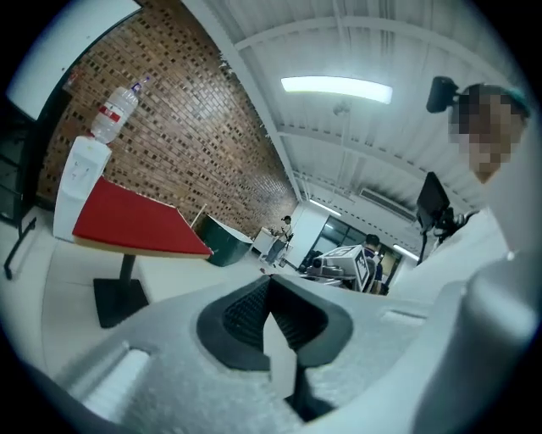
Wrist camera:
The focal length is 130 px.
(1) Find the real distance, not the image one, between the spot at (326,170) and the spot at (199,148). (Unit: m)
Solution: 2.83 m
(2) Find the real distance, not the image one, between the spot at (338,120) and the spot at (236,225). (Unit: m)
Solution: 2.78 m
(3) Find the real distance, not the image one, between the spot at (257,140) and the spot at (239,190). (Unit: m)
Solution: 0.99 m
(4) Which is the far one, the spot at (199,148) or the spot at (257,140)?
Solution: the spot at (257,140)
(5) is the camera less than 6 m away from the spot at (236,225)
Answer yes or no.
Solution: yes
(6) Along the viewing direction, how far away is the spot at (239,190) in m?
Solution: 2.37 m
